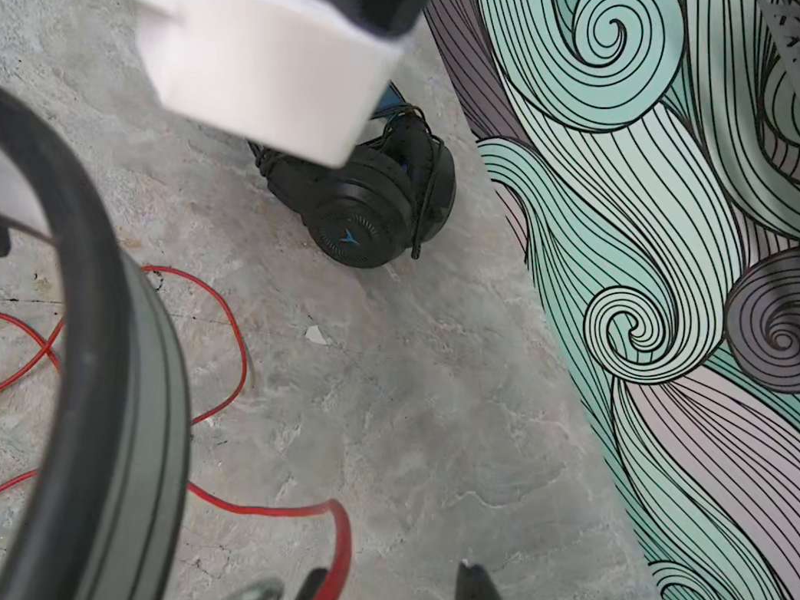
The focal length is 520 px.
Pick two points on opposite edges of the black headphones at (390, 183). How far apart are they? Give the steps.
True size ≈ 14.7 cm
Endpoints: (296, 211), (453, 166)
Size in the image = √((453 - 296)² + (211 - 166)²) = 163 px
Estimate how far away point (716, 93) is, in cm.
48.4
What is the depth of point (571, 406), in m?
0.635
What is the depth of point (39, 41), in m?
0.392
